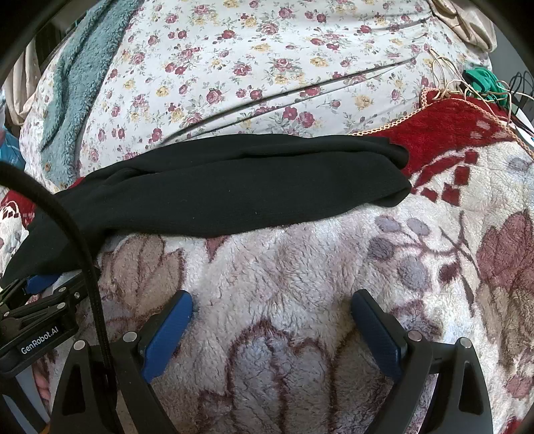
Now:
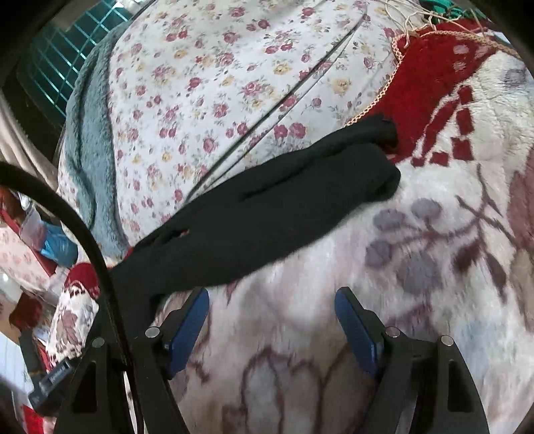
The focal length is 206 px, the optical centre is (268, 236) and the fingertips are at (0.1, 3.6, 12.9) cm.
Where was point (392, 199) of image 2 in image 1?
[391, 209]
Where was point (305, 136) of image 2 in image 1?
[310, 128]
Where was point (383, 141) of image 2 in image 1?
[396, 160]
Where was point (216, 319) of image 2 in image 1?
[193, 276]
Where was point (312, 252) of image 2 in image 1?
[318, 229]
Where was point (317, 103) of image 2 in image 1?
[336, 105]
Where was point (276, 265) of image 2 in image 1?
[277, 232]
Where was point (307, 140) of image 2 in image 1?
[310, 131]
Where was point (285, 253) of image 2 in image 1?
[287, 222]
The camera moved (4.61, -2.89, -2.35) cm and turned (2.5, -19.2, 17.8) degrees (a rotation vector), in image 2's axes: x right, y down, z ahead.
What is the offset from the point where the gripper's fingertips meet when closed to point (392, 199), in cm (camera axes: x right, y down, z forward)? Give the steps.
Same point in image 1: (391, 209)
Lens distortion: significant, but it mostly cancels in the depth
With the camera's turn undone = (391, 209) rotated by (-2.5, 19.2, -17.8) degrees = (490, 151)
Shift in x = 490 − 392 = 98 px
Pixels from centre = 490 − 268 = 222 px
Depth = (focal length × move right − pixels from centre × move ahead) / shift = (206 × 4.61 − 222 × (-2.35)) / 98 = (949.66 − (-521.7)) / 98 = 1471.36 / 98 = 15.0 cm
Right of the camera ≈ 10.5 cm
Down from the camera ≈ -3.1 cm
From the fingertips = (right, down, depth) − fingertips = (10.5, -3.1, 15.0) − (0.1, 3.6, 12.9) = (10.4, -6.7, 2.1) cm
Would the fingertips close on that exact spot? no
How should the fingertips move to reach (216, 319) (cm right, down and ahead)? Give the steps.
Same point in image 1: (193, 276)
Lens distortion: small
With the camera's turn undone = (193, 276) rotated by (-2.5, 19.2, -17.8) degrees = (280, 293)
Shift in x = 280 − 216 = 64 px
Pixels from centre = 280 − 268 = 12 px
Depth = (focal length × move right − pixels from centre × move ahead) / shift = (206 × 4.61 − 12 × (-2.35)) / 64 = (949.66 − (-28.2)) / 64 = 977.86 / 64 = 15.3 cm
Right of the camera ≈ -4.2 cm
Down from the camera ≈ 6.7 cm
From the fingertips = (right, down, depth) − fingertips = (-4.2, 6.7, 15.3) − (0.1, 3.6, 12.9) = (-4.3, 3.1, 2.4) cm
Would the fingertips close on that exact spot? no
